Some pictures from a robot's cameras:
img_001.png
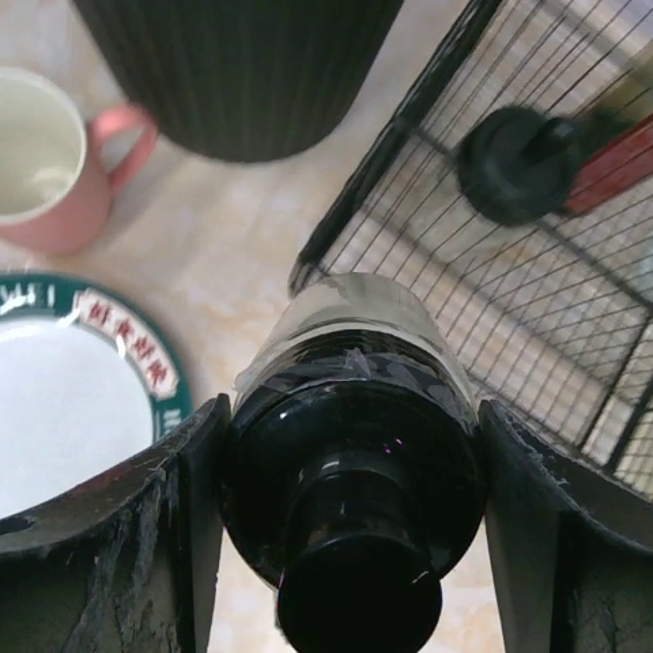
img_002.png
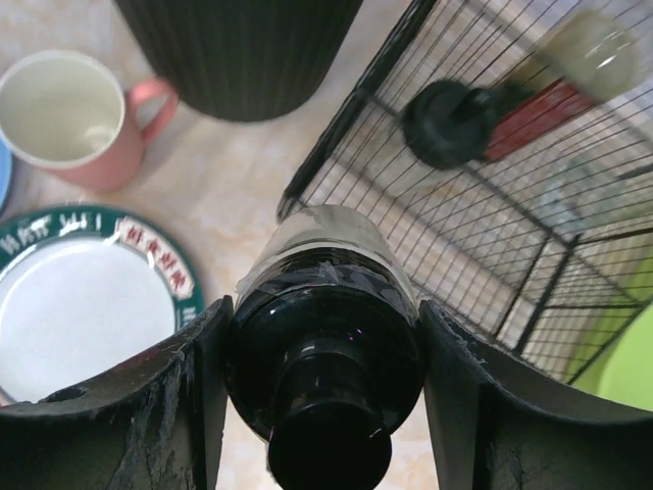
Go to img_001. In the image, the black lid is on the right.
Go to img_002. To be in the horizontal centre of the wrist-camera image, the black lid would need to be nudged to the left.
